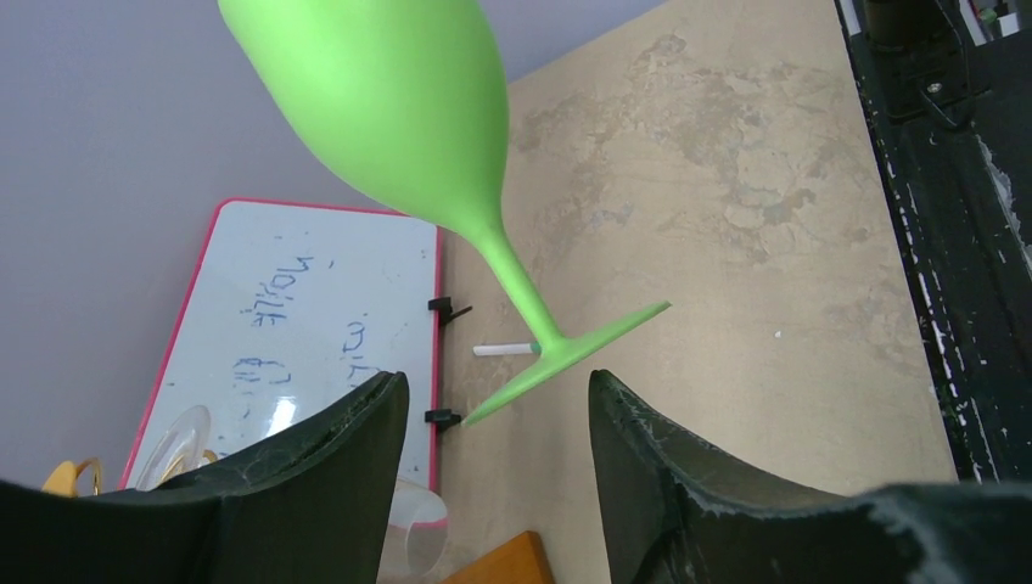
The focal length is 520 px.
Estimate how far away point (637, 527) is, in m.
0.089
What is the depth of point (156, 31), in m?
0.687
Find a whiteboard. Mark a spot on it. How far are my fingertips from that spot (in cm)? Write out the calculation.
Where the fingertips would meet: pixel (496, 385), depth ≈ 14.8 cm
Whiteboard: pixel (306, 315), depth ≈ 63.6 cm
Forward = object depth − fingertip depth = 63.6 − 14.8 = 48.8 cm
Right of the fingertips ≈ -25.7 cm
Down from the fingertips ≈ -0.2 cm
Straight-line distance = √(forward² + right² + down²) = √(48.8² + (-25.7)² + (-0.2)²) = 55.2 cm
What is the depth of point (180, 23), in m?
0.718
